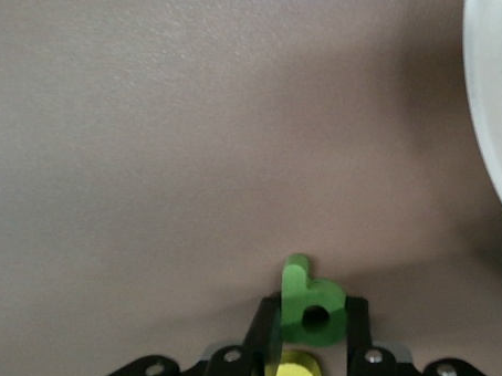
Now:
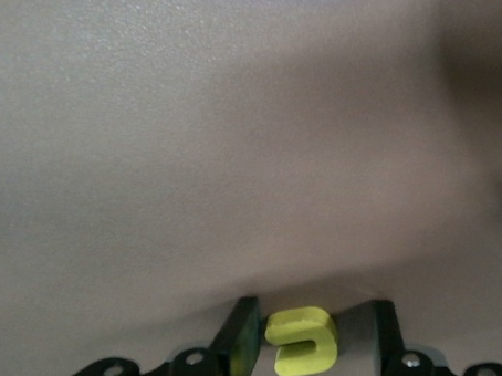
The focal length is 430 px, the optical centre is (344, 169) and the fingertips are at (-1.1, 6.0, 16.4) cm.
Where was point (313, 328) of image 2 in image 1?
[296, 372]
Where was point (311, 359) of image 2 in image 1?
out of view
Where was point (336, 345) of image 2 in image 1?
out of view
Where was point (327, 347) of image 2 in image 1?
out of view
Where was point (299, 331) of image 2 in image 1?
[284, 373]
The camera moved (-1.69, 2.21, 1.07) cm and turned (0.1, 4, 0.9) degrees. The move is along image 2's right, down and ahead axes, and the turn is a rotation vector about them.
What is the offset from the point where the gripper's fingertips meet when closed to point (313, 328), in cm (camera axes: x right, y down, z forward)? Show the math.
Match in image 1: (296, 372)
Lens distortion: small
Without the rotation = (296, 372) rotated by (-0.1, -4, -0.9) degrees = (269, 376)
Disparity in y = 376 - 328 = 48 px
Pixels from centre = 376 - 169 = 207 px
Depth = (focal length · move down - pixels from centre · move ahead) / disparity = (430 · 2.21 - 207 · 1.07) / 48 = (950.3 - 221.49) / 48 = 728.81 / 48 = 15.2 cm
Right of the camera = (x - centre x) · depth / focal length = (313 - 344) · 15.2 / 430 = -1.1 cm
Down from the camera = (y - centre y) · depth / focal length = (328 - 169) · 15.2 / 430 = 5.6 cm
Offset = (right, down, depth) - fingertips = (-1.1, 5.6, 15.2) - (-1.1, 6.0, 16.4) = (0.0, -0.4, -1.2) cm
Would the fingertips close on that exact spot? yes
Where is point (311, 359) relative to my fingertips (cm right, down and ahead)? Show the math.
Match in image 1: out of view, so can't triangulate
Estimated depth ≈ 15.2 cm
Right of the camera = (x - centre x) · depth / focal length = (311 - 344) · 15.2 / 430 = -1.2 cm
Down from the camera = (y - centre y) · depth / focal length = (359 - 169) · 15.2 / 430 = 6.7 cm
Offset = (right, down, depth) - fingertips = (-1.2, 6.7, 15.2) - (-1.1, 6.0, 16.4) = (-0.1, 0.7, -1.2) cm
Would the fingertips close on that exact spot? yes
